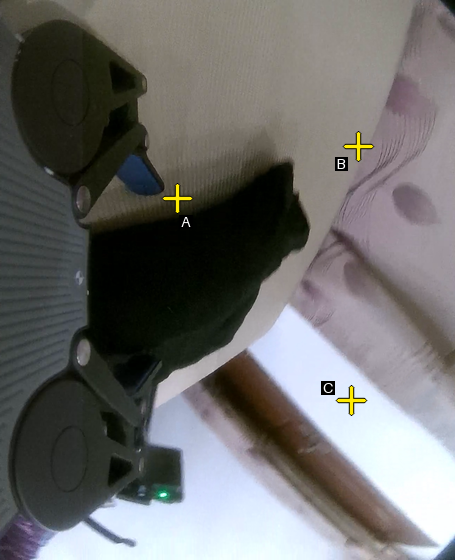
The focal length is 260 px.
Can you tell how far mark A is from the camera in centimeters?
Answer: 16.1
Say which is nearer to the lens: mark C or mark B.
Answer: mark B
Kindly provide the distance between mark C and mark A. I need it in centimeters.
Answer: 74.3
